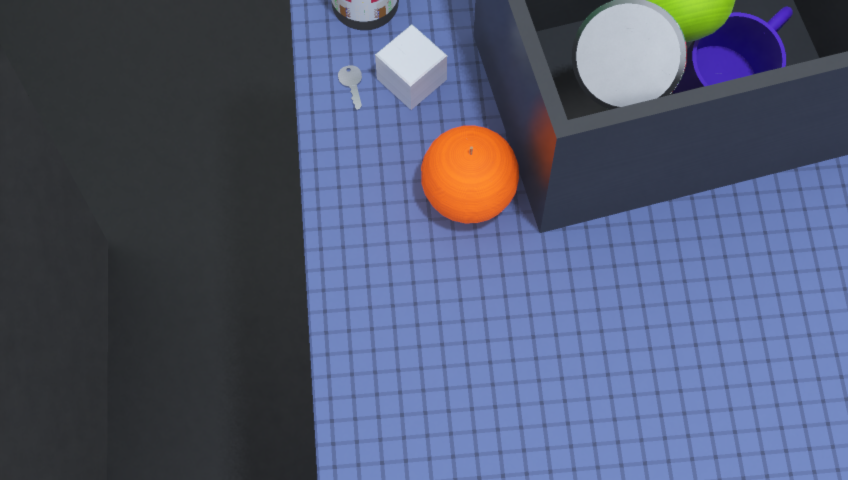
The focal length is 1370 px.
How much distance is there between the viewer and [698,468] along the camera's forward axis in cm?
106.5

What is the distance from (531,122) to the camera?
3.495 feet

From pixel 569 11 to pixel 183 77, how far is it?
0.97 metres

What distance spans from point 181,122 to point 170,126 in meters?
0.02

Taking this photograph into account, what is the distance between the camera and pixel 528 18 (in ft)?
3.38

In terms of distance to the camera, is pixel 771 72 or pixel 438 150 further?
pixel 438 150

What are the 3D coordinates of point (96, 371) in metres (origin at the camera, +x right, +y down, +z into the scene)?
(-0.429, 0.172, 1.791)

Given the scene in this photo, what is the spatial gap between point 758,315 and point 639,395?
0.12 metres

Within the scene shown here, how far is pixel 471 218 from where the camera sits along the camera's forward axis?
1111 mm

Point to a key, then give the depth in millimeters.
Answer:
(351,82), 1201 millimeters

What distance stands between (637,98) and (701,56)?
0.577 ft

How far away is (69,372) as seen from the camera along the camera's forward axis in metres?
1.64

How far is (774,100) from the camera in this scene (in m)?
1.03

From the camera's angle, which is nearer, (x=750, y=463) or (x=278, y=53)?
(x=750, y=463)

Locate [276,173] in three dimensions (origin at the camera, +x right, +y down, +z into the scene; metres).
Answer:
(-0.214, -0.096, 1.980)

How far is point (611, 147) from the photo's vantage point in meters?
1.03

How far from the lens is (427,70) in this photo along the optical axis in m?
1.16

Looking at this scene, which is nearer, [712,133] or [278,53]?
[712,133]
